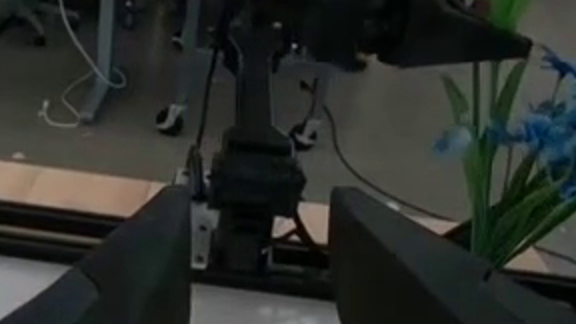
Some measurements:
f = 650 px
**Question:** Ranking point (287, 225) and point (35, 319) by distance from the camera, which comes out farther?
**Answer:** Point (287, 225)

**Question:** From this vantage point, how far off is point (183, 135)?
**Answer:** 2.8 meters

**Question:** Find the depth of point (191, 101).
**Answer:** 3.1 meters

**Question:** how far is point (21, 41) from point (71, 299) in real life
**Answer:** 3.8 meters

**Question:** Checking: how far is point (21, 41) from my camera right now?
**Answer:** 3.5 meters

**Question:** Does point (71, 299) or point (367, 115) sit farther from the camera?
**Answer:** Point (367, 115)

